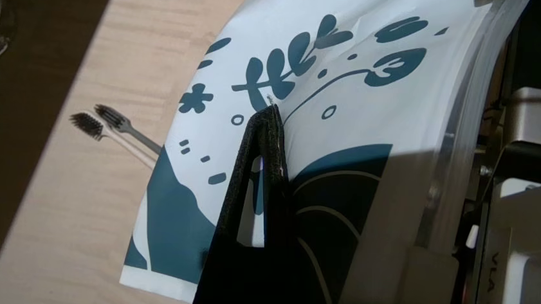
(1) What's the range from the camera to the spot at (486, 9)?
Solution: 9.5 centimetres
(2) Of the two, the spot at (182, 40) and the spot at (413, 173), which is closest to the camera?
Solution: the spot at (413, 173)
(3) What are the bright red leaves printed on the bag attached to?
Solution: The leaves are dark teal, not red; they're on a stem.
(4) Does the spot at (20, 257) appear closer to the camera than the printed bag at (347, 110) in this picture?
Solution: no
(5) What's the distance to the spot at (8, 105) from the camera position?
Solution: 31.0 centimetres
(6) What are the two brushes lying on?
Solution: The light wood table
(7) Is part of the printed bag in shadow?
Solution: Yes, the lower right part of the bag is in shadow.
